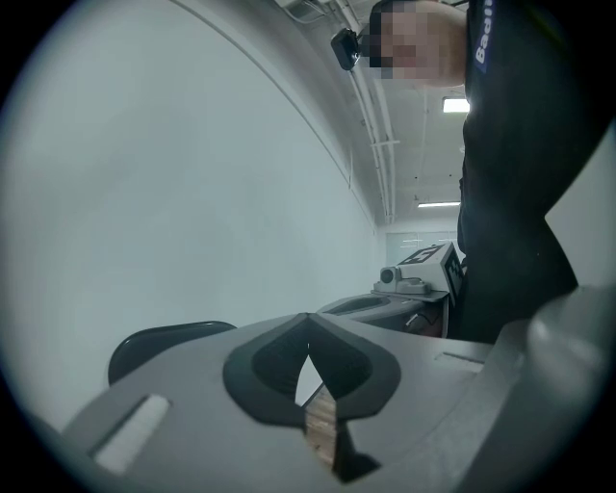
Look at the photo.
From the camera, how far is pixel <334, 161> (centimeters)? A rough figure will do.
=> Around 125 centimeters
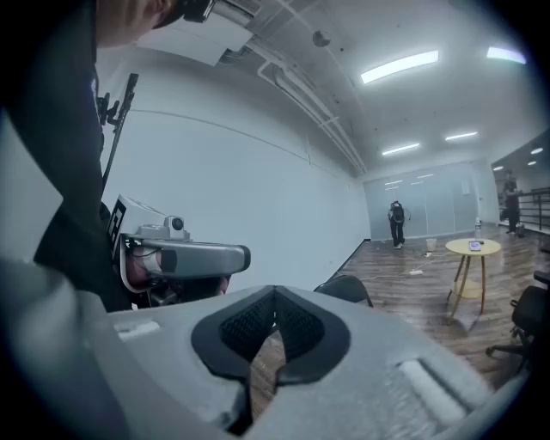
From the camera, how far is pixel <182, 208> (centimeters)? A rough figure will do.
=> Around 77 centimeters
